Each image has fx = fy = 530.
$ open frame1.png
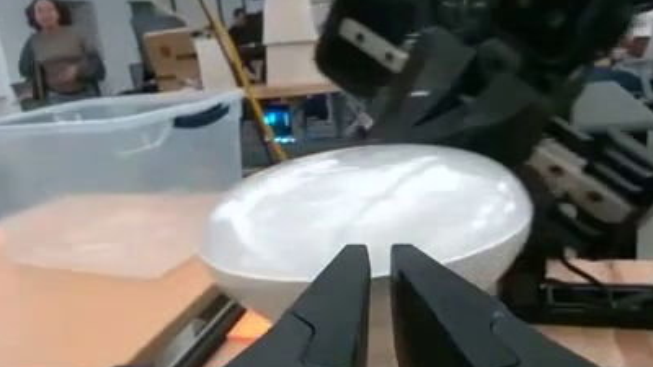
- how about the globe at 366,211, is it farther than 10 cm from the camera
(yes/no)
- Yes.
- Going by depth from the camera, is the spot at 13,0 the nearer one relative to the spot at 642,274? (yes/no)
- No.
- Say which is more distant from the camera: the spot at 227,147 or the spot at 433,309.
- The spot at 227,147.
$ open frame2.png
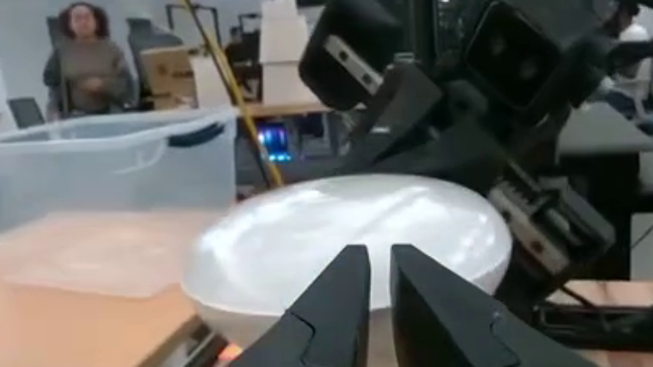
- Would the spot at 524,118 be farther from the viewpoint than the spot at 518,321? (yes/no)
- Yes.
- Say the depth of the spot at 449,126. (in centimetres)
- 25.0 cm.
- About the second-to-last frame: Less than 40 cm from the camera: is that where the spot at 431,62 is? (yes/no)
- Yes.
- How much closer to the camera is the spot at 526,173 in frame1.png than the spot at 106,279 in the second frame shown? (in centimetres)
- 66.5 cm.
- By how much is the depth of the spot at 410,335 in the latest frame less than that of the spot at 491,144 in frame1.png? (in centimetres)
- 13.5 cm.
